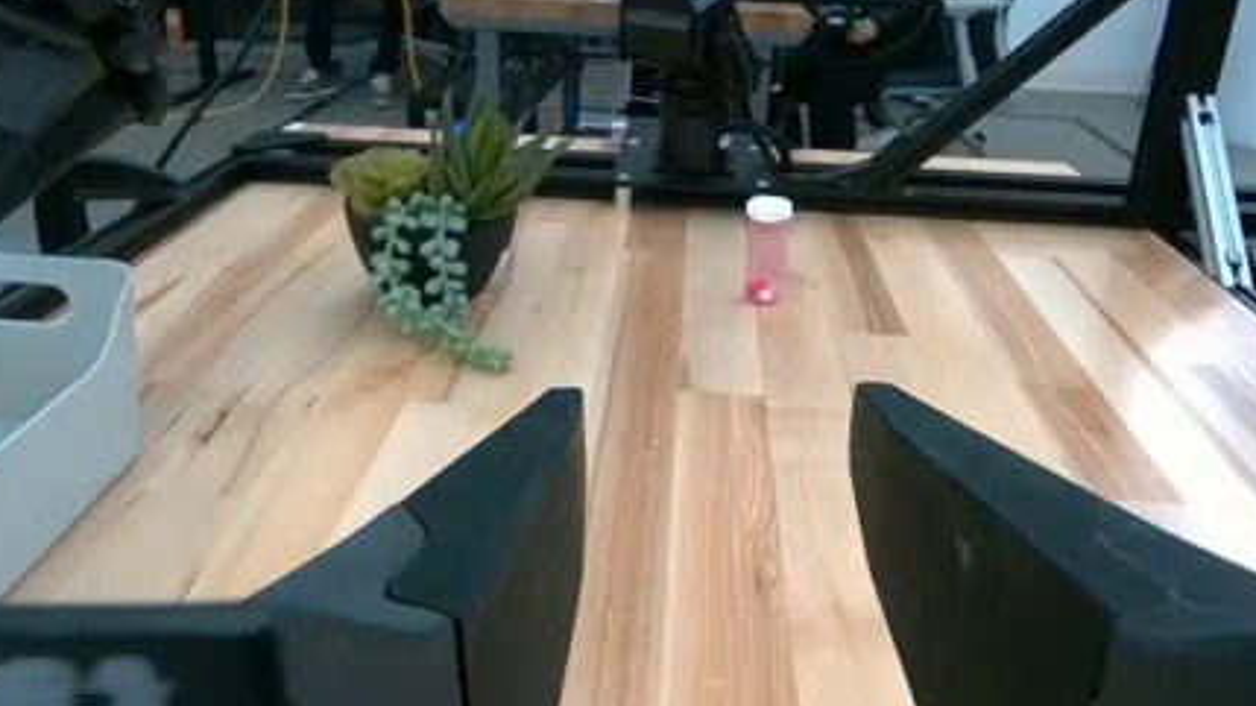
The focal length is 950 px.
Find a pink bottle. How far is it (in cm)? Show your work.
Pixel: (768, 209)
Endpoints: (765, 303), (770, 198)
Size in pixels = √((770 - 765)² + (303 - 198)²) = 105 px
Actual size ≈ 6.6 cm
Distance = focal length · actual size / size in pixels = 950 · 6.6 / 105 = 59.7 cm
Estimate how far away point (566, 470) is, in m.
0.088
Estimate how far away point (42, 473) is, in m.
0.336
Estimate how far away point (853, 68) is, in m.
2.484
